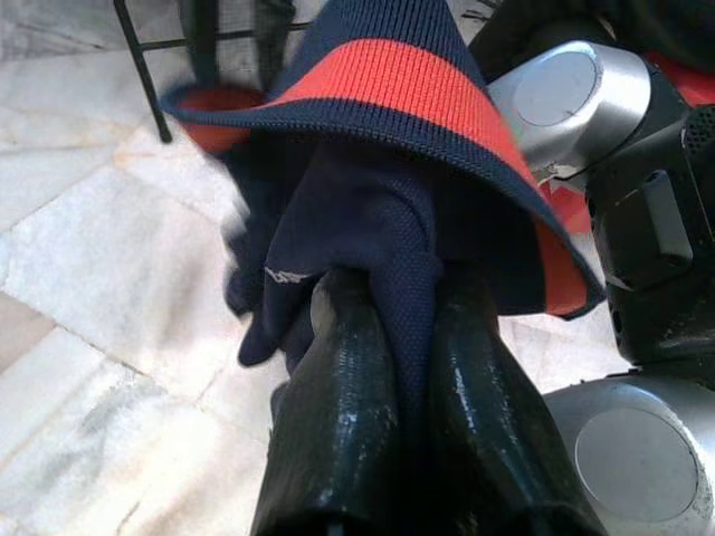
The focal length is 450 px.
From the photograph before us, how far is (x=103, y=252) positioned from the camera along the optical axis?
850 mm

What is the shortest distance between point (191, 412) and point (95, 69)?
79.2 cm

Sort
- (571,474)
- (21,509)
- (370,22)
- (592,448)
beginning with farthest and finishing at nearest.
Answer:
(21,509), (592,448), (370,22), (571,474)

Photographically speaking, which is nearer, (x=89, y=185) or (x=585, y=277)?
(x=585, y=277)

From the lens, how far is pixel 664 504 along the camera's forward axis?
0.216 meters

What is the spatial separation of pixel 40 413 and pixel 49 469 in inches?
3.61

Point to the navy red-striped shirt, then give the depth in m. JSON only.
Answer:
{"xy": [392, 140], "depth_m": 0.071}

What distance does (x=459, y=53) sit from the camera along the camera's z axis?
0.292 feet

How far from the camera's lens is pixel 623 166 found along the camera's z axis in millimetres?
265

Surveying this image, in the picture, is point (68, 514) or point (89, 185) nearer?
point (68, 514)

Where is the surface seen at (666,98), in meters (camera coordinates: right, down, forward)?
(0.188, -0.104, 0.268)

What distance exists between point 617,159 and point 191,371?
28.62 inches

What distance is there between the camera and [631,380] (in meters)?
0.240

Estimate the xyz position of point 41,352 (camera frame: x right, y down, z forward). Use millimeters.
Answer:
(-551, 143, 773)

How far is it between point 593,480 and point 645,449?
0.032 metres

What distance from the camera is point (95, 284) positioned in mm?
826

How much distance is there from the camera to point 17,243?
83.9 centimetres

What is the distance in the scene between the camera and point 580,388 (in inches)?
10.15
